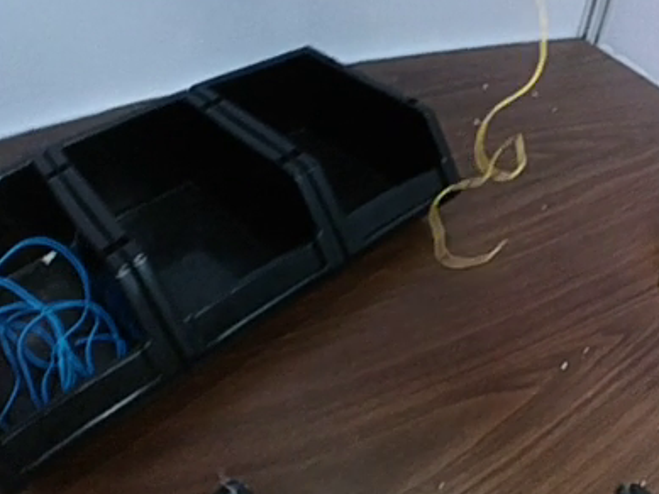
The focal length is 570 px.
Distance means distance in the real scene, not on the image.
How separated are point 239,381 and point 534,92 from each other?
47.4cm

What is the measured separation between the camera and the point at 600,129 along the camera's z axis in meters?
0.555

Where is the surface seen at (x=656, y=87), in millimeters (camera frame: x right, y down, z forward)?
(433, -216, 654)

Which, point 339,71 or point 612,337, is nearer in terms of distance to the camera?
point 612,337

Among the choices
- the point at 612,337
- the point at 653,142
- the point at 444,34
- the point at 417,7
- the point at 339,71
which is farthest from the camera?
the point at 444,34

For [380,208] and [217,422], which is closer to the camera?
[217,422]

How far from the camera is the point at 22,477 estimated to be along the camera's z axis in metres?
0.242

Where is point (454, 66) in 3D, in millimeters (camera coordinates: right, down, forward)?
(145, -214, 640)

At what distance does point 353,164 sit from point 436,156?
90 millimetres

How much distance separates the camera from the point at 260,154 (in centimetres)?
35.6

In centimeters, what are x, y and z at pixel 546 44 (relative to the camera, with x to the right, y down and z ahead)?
(29.6, -28.3, 71.8)

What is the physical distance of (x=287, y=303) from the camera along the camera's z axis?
0.334 meters

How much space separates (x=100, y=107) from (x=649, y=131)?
1.985 feet

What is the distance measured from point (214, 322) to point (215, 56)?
1.244 ft

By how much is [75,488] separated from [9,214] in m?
0.184

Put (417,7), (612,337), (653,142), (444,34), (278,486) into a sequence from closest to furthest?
(278,486) → (612,337) → (653,142) → (417,7) → (444,34)

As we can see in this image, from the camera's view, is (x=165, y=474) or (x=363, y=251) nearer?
(x=165, y=474)

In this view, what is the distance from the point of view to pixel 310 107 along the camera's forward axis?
494 mm

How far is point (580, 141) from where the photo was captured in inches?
21.06

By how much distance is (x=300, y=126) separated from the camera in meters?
0.512

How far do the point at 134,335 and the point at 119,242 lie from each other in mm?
55

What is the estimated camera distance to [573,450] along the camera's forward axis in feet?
0.948

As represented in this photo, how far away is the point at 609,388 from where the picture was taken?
31.9 centimetres
